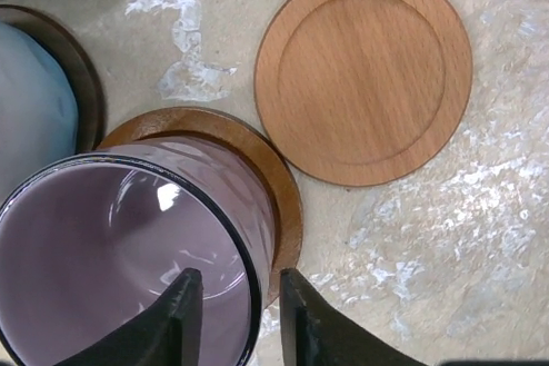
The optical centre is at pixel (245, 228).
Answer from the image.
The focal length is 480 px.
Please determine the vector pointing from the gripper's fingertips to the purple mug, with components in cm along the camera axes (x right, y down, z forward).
(-4.3, -2.4, 7.6)
